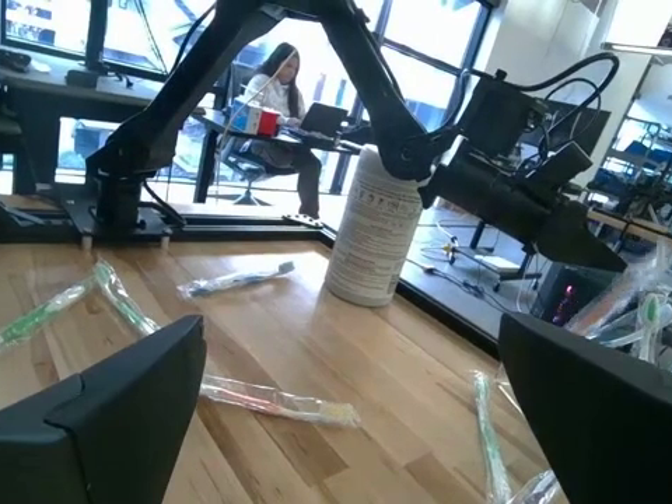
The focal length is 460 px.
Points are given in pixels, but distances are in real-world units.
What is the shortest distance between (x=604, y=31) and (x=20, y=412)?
610.8 centimetres

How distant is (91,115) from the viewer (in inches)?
35.59

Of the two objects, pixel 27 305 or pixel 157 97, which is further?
pixel 157 97

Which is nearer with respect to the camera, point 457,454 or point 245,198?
point 457,454

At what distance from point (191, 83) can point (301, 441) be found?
428 millimetres

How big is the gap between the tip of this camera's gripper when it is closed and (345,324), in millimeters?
488

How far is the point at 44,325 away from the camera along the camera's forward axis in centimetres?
41.6

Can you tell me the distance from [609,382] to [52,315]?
1.591ft

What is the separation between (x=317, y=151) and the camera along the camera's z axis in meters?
3.15

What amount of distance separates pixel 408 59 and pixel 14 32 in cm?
333.7

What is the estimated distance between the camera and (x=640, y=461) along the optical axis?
7.0cm

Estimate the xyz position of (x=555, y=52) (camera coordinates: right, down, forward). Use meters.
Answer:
(2.369, -2.162, 4.975)

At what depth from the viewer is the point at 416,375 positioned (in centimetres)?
52.1

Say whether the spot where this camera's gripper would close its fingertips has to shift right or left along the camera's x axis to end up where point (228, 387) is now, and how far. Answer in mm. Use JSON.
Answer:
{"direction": "left", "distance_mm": 103}

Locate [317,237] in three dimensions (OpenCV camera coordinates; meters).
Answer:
(-0.037, -0.028, 0.869)

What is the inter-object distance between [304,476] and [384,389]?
0.16 meters

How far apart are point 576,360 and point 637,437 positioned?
0.02 meters

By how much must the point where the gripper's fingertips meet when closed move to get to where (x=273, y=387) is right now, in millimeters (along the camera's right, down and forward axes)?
(-66, 110, 319)

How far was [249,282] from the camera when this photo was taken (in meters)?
0.62

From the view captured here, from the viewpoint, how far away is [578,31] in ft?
16.32

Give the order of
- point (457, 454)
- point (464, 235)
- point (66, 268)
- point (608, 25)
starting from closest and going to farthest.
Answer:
point (457, 454) < point (66, 268) < point (464, 235) < point (608, 25)

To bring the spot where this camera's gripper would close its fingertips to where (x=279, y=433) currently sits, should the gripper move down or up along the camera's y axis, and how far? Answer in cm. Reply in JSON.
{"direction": "down", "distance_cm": 13.4}

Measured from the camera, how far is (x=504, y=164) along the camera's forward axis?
0.48m

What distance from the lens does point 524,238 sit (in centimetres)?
48.3

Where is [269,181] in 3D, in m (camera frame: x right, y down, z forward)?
(-0.513, -0.541, 3.465)

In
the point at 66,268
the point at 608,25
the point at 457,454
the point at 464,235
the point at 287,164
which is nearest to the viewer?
the point at 457,454
